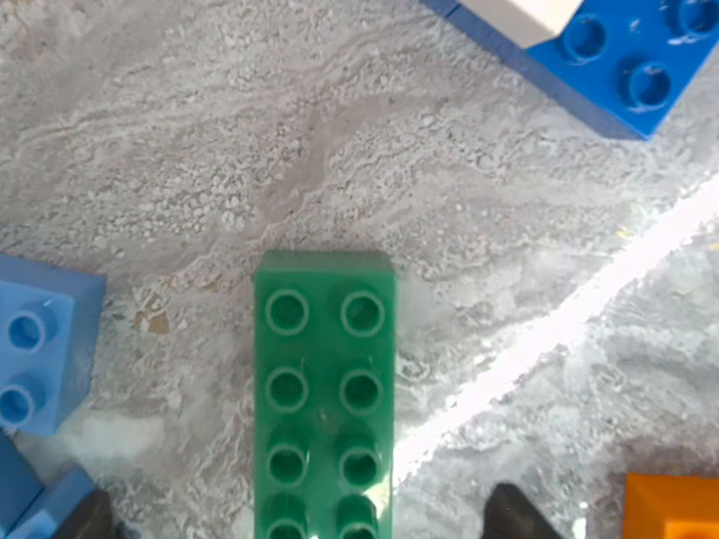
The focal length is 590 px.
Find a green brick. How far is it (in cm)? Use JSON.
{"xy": [324, 323], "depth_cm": 12.9}
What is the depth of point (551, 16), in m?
0.102
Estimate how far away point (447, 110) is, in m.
0.143
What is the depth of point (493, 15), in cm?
11.4
